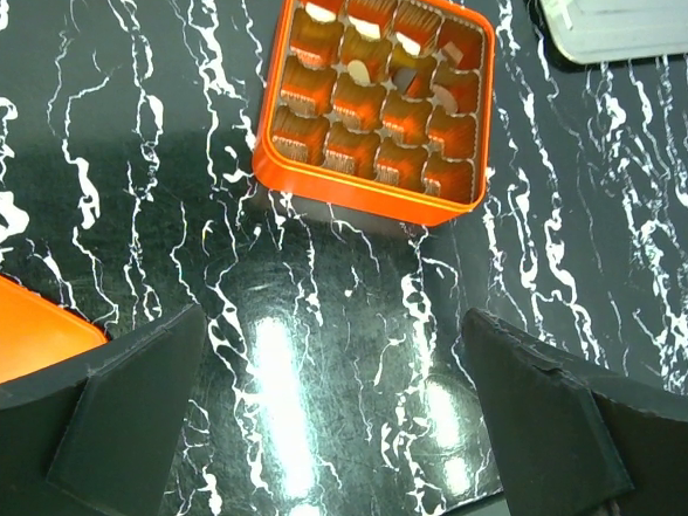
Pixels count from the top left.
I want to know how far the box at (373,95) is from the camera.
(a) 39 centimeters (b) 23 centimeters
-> a
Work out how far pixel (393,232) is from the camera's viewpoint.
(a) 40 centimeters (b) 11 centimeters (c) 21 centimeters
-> a
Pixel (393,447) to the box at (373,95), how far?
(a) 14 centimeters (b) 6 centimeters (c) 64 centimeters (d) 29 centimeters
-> d
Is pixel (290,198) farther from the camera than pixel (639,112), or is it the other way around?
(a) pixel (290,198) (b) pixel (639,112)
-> b
